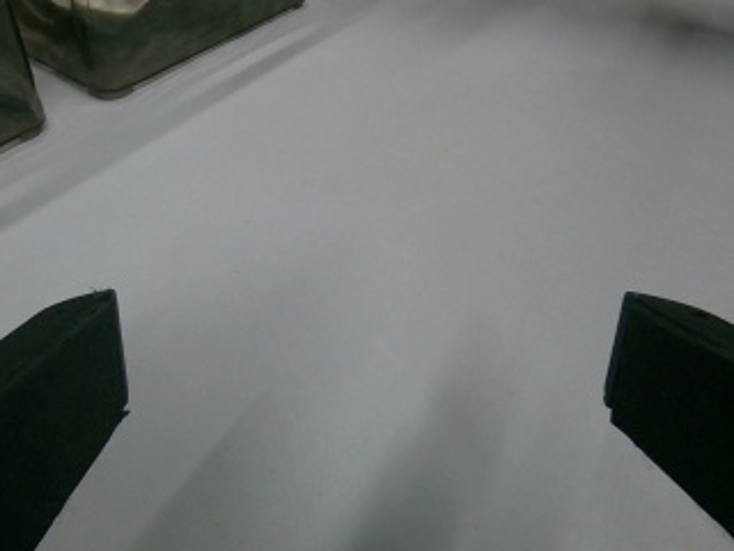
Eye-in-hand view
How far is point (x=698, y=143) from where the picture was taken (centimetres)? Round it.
27
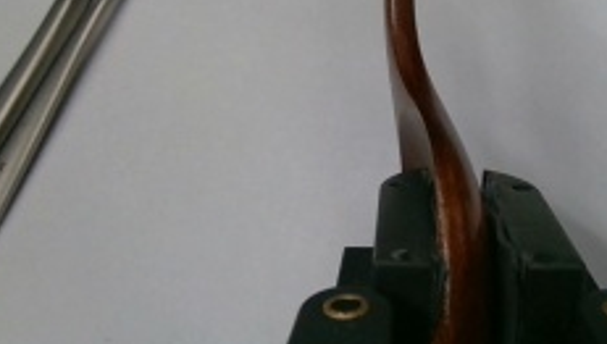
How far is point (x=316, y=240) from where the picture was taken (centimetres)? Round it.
15
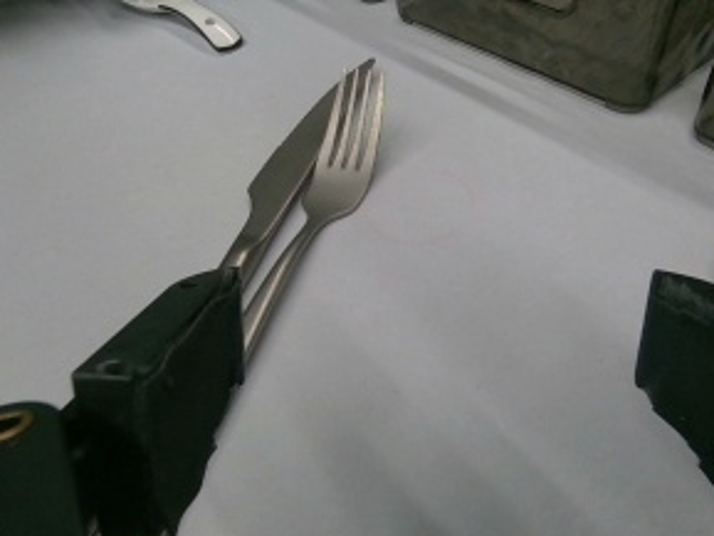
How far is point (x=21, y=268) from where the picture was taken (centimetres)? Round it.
21
